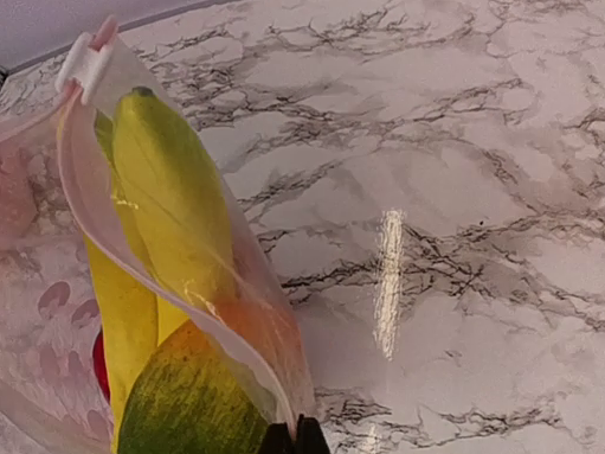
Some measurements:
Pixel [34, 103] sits 0.600 m from the camera.
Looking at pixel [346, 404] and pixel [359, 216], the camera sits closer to pixel [346, 404].
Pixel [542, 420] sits 0.260 m from the camera.
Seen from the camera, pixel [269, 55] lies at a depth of 0.456 m.
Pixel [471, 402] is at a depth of 0.282 m.
